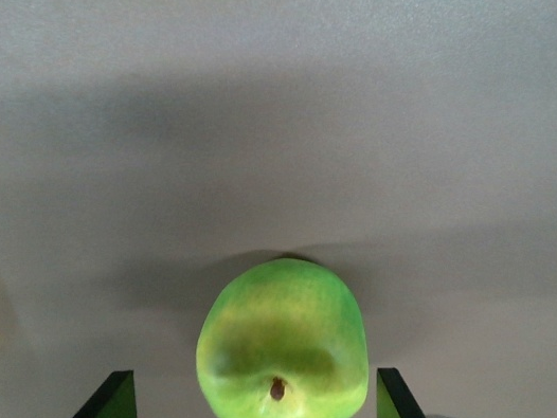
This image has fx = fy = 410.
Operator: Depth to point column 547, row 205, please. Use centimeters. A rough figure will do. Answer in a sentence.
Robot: The distance between the camera and point column 547, row 205 comes out to 20 centimetres.
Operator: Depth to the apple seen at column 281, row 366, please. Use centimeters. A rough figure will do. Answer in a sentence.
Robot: The distance between the camera and the apple seen at column 281, row 366 comes out to 16 centimetres.
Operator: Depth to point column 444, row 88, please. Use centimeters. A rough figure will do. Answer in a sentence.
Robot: The distance between the camera and point column 444, row 88 comes out to 18 centimetres.
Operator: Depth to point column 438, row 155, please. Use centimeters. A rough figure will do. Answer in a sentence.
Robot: The distance between the camera and point column 438, row 155 comes out to 19 centimetres.
